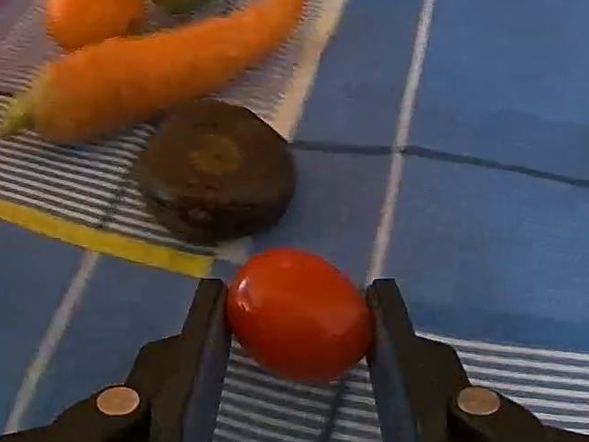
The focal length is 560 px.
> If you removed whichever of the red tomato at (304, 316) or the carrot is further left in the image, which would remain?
the red tomato
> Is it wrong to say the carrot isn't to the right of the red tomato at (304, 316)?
no
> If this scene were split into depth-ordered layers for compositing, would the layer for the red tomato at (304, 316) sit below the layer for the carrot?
no
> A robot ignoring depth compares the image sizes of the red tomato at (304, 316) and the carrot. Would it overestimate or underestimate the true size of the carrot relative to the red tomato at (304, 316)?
underestimate
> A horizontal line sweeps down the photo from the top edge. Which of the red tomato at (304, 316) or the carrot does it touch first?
the carrot
